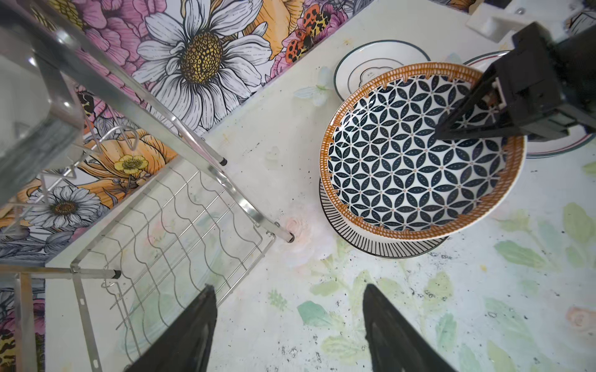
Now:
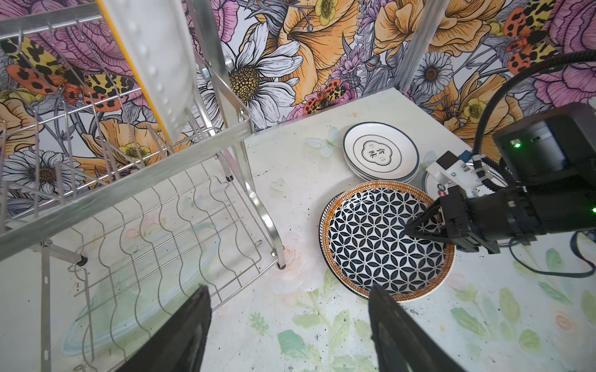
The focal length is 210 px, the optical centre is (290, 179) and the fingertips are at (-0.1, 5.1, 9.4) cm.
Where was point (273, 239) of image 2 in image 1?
[259, 222]
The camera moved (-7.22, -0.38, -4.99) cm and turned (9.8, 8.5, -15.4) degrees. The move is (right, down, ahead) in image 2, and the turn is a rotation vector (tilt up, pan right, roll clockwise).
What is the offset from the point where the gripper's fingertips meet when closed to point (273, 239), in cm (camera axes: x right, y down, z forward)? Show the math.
In image 1: (259, 222)
Lens distortion: small
Without the rotation = (259, 222) rotated by (-9.8, -8.5, 15.4) degrees = (208, 248)
Shift in x = 208 - 273 = -65 px
Pixels from centre = 208 - 290 = -82 px
Depth = (focal length * move right - pixels from centre * move ahead) / shift = (210 * (-7.22) - (-82) * (-4.99)) / (-65) = (-1516.2 - 409.18) / (-65) = -1925.38 / (-65) = 29.6 cm
Right of the camera ≈ -2.4 cm
Down from the camera ≈ 8.0 cm
Offset = (right, down, depth) - fingertips = (-2.4, 8.0, 29.6) - (-0.1, 5.1, 9.4) = (-2.3, 2.9, 20.2) cm
Between the fingers? no
